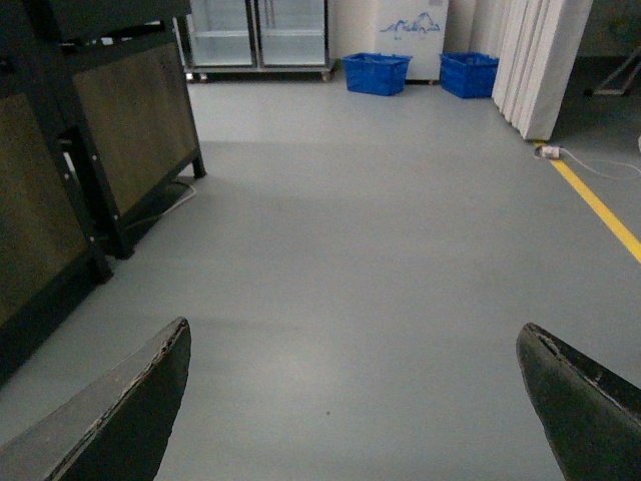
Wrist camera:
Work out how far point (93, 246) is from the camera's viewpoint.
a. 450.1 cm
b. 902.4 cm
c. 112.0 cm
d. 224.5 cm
c
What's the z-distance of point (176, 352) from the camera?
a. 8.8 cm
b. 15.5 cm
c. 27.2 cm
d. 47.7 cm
a
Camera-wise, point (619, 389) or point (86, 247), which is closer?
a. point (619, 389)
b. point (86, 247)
a
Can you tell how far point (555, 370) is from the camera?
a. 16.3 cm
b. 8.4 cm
b
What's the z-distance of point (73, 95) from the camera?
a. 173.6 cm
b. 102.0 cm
b
